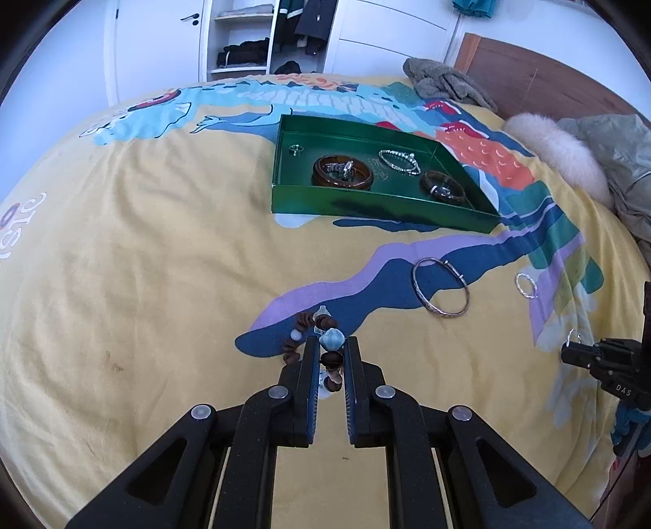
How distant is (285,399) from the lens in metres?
0.074

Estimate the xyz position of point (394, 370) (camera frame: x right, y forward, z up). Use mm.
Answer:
(47, 173, -70)

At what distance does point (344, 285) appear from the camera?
20.8 cm

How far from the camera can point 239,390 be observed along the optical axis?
0.148 m

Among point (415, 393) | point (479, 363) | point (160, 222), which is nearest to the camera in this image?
point (415, 393)

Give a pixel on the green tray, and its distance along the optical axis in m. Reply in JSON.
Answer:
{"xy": [378, 203], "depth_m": 0.249}

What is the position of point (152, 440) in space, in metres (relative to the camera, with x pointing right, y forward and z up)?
(-0.119, 0.108, -0.110)

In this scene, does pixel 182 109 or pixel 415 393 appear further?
pixel 182 109

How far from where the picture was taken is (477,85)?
595 millimetres

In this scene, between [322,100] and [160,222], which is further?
[322,100]

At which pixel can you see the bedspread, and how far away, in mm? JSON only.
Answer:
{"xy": [142, 265], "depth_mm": 182}

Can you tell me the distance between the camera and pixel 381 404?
7.2cm

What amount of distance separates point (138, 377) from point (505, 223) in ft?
1.550

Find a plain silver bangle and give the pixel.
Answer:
(441, 291)

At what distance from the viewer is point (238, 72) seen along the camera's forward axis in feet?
3.608

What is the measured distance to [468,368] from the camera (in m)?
0.182

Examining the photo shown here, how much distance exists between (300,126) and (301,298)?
1.033 ft

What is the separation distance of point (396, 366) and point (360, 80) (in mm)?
1187

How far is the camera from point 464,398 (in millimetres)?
165

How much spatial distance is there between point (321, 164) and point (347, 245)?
130 mm
